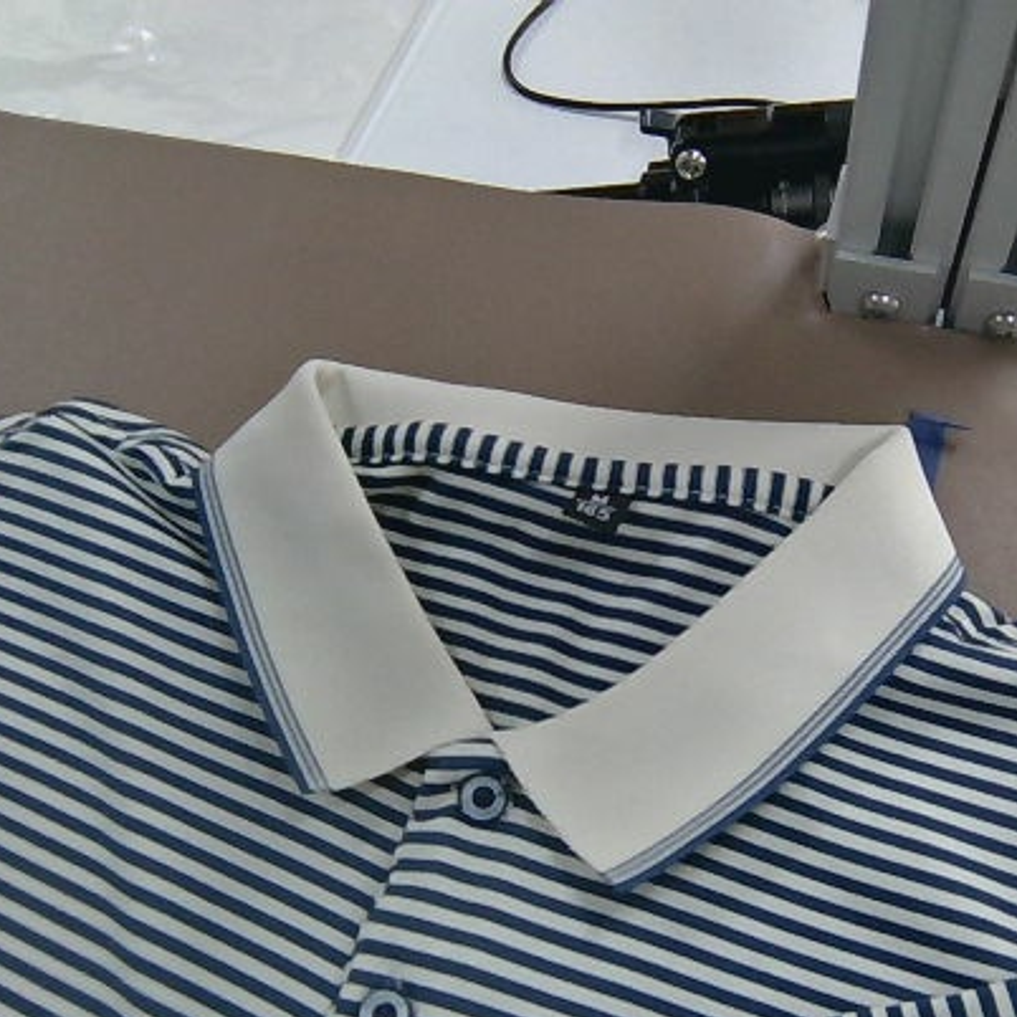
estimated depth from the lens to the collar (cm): 26.4
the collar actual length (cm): 16.0
